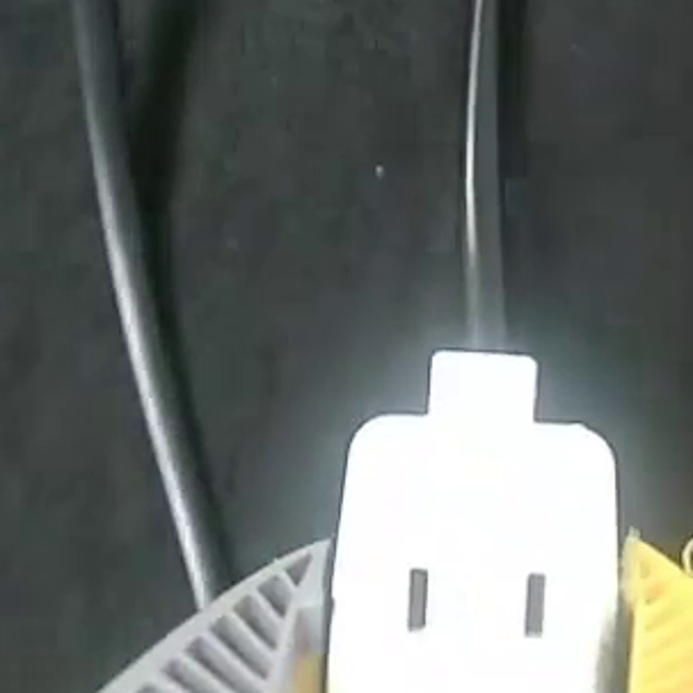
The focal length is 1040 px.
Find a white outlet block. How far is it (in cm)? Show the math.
Pixel: (476, 666)
Edge pixels: (331, 618), (614, 633)
Size in pixels = √((614 - 331)² + (633 - 618)²) = 283 px
Physical size ≈ 3.3 cm
Distance = focal length × physical size / size in pixels = 1040 × 3.3 / 283 = 12.1 cm
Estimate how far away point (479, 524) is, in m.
0.121
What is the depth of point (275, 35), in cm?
14.1
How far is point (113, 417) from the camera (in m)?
0.145
